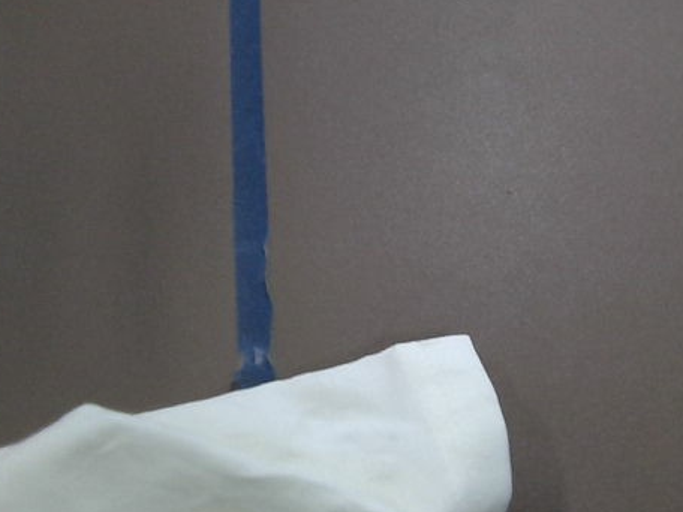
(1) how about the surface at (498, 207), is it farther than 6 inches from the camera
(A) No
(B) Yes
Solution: (B) Yes
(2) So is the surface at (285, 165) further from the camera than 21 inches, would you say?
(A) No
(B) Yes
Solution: (A) No
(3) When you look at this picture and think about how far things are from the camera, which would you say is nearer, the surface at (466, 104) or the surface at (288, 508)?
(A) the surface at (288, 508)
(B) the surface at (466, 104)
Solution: (A) the surface at (288, 508)
